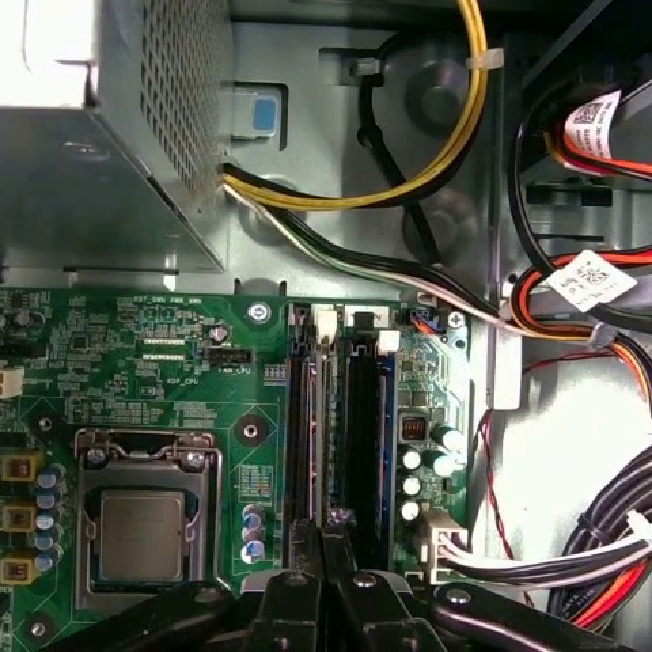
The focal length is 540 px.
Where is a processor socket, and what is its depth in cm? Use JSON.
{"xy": [147, 523], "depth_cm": 19.1}
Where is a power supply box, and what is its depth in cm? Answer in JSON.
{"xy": [16, 151], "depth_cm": 7.1}
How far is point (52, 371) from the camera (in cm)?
19.6
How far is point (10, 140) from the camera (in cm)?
6.6
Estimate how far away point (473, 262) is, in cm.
21.0
